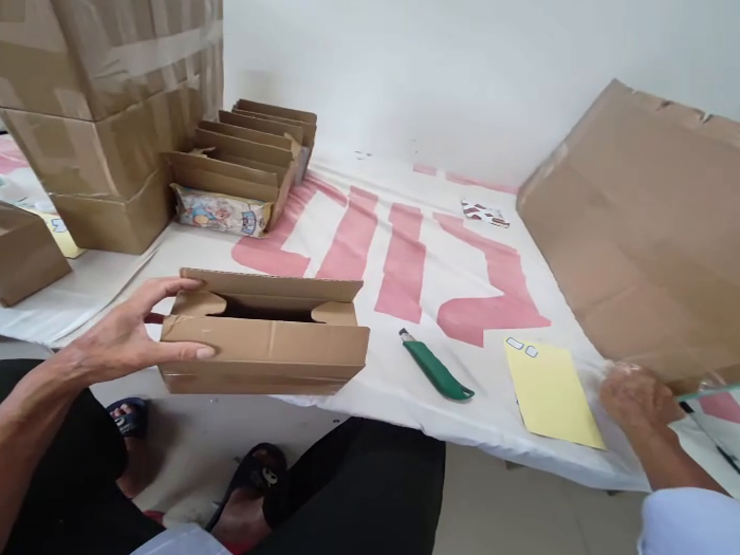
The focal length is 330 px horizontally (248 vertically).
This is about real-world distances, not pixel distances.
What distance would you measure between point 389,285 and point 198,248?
38.2cm

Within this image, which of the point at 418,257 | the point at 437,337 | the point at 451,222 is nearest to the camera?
the point at 437,337

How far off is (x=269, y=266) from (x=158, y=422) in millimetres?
596

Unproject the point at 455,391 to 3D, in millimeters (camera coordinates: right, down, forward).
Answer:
(119, 217, 502)

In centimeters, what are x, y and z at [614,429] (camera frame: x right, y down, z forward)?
(35.4, 29.8, 55.1)

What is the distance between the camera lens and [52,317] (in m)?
0.406

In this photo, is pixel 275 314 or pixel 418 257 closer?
pixel 275 314

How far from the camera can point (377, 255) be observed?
0.727 meters

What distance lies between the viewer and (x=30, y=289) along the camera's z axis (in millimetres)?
406

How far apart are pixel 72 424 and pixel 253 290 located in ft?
1.074

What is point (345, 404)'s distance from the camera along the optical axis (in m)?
0.445

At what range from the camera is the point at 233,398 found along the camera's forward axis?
83.3 centimetres

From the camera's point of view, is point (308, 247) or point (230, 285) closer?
point (230, 285)

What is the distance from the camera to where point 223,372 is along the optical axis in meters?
0.314

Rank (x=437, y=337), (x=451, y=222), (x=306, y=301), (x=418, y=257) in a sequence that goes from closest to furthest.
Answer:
(x=306, y=301), (x=437, y=337), (x=418, y=257), (x=451, y=222)

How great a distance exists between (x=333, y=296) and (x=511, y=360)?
1.261 feet

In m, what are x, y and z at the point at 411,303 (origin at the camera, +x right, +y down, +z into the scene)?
(0.072, 0.063, 0.638)

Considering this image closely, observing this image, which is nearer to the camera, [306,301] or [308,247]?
[306,301]

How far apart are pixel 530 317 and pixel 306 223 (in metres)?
0.529

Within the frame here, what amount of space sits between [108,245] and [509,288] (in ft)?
2.567

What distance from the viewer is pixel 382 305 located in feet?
2.039

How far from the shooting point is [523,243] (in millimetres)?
936

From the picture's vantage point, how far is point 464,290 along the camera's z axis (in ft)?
2.332
